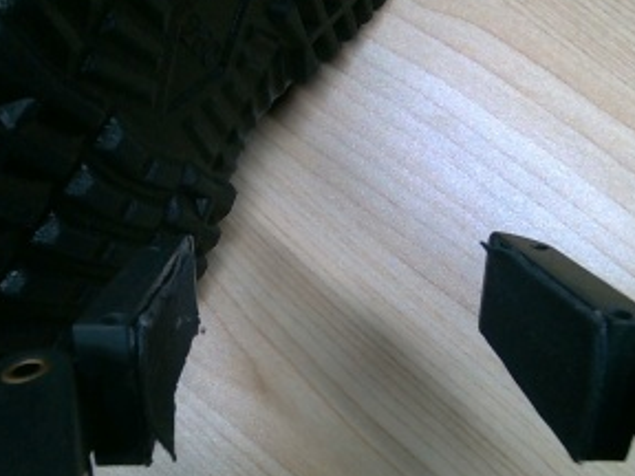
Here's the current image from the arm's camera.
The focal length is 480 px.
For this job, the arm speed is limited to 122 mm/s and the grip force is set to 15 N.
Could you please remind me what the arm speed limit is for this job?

The arm speed limit is 122 mm/s.

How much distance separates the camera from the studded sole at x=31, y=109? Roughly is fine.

about 7 centimeters

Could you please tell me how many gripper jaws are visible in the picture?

There are two gripper jaws visible.

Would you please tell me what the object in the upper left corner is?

It appears to be the dark, chunky-treaded sole of a shoe or boot.

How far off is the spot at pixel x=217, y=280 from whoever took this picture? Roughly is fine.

about 14 centimeters

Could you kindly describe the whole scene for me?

A close view looks down on a pale surface with a wood grain pattern. A dark, rubbery item with a deep, blocky tread fills one corner, and black gripper jaws reach in from the left and right edges.

